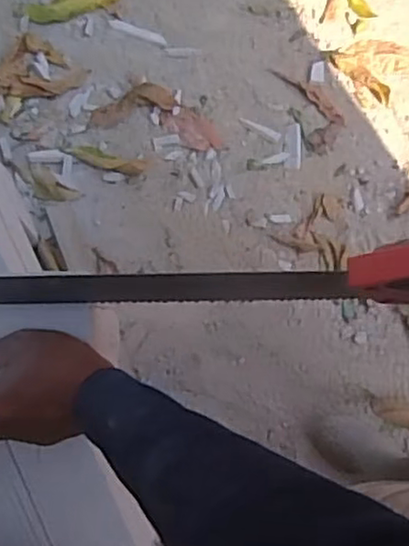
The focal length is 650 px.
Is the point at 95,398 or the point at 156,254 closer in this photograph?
the point at 95,398

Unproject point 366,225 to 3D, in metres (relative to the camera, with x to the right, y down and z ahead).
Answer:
(0.340, -0.099, 1.366)

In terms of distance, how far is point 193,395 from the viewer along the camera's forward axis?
1252 mm

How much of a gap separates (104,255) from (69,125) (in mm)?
304

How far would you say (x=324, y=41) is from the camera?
1536 millimetres

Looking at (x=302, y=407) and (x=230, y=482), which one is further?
(x=302, y=407)

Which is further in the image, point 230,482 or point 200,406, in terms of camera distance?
point 200,406

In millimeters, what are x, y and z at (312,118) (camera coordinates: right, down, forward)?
(241, -344, 1456)

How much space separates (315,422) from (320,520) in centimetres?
96.6

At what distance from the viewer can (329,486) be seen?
32.9 cm

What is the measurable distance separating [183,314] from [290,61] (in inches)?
25.42

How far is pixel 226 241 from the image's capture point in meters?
1.345

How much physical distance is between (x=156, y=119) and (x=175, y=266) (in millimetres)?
335

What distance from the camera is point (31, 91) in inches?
55.00

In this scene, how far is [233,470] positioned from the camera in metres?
0.347

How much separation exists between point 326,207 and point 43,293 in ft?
3.193

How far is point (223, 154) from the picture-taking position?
4.555 feet

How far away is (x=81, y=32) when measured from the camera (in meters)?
1.476

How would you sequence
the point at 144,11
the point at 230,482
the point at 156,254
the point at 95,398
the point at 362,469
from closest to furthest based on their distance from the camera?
1. the point at 230,482
2. the point at 95,398
3. the point at 362,469
4. the point at 156,254
5. the point at 144,11

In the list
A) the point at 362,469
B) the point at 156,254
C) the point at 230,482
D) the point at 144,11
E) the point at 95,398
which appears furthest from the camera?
the point at 144,11

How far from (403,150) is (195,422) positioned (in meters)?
1.201

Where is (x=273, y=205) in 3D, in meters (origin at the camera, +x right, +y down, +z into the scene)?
(0.146, -0.142, 1.369)

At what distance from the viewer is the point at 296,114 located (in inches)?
57.17
